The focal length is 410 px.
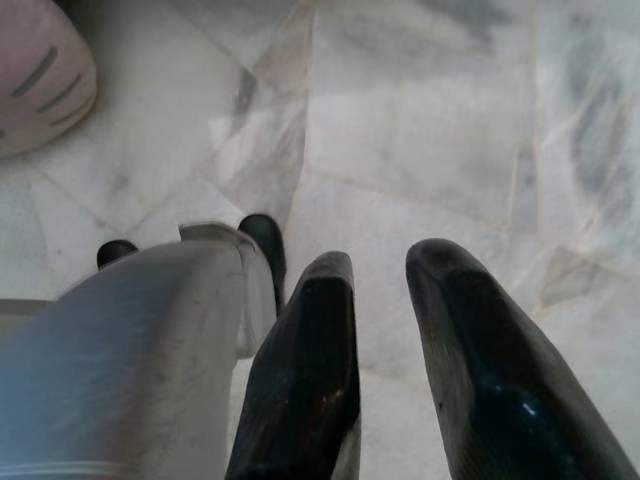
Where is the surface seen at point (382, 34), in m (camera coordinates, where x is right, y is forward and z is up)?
(0.096, 0.621, 0.306)

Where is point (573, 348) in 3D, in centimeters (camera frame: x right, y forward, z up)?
(45.4, 71.4, -21.0)

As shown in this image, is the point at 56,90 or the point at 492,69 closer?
the point at 56,90

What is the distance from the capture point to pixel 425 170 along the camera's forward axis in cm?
65.4

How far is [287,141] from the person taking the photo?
0.63m

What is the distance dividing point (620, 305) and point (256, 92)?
726mm

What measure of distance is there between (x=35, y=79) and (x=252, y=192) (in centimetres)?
31.5

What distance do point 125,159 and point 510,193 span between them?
2.039 feet

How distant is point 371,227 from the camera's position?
65.9 centimetres

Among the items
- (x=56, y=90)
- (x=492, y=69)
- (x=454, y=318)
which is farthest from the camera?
(x=492, y=69)

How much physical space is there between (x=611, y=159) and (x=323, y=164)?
1.612ft

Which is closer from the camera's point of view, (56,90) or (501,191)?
(56,90)

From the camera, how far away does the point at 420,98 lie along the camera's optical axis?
2.093 ft

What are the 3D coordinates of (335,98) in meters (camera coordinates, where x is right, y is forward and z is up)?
(0.023, 0.629, 0.209)

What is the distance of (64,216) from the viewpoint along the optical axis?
619 millimetres

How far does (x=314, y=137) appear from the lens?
635 mm

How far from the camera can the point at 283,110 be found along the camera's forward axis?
0.62 meters

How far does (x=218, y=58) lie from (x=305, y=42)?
5.29 inches

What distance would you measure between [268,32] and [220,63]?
0.09 meters

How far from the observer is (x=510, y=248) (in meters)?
0.68

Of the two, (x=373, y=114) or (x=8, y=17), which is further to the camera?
(x=373, y=114)

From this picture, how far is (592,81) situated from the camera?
0.66 m

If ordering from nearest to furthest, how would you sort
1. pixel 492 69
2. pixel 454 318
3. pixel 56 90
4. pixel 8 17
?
1. pixel 454 318
2. pixel 8 17
3. pixel 56 90
4. pixel 492 69
